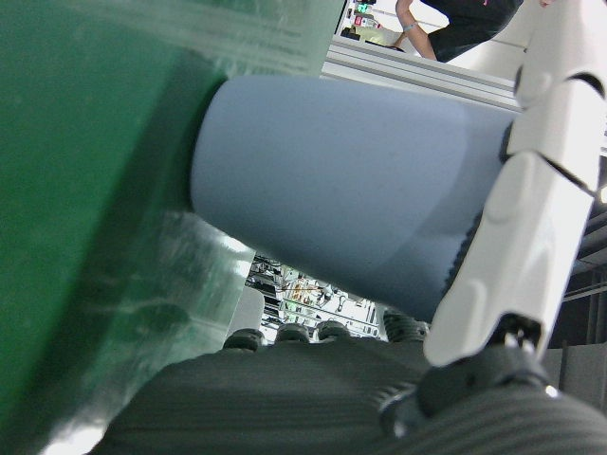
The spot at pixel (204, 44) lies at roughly 121 mm from the camera.
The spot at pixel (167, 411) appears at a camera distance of 85 mm.
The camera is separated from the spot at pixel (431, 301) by 114 mm.
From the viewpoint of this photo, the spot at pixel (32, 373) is 89 mm away.
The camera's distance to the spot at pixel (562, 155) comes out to 76 mm.
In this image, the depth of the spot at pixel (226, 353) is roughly 106 mm.
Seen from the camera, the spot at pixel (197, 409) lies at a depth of 84 mm.
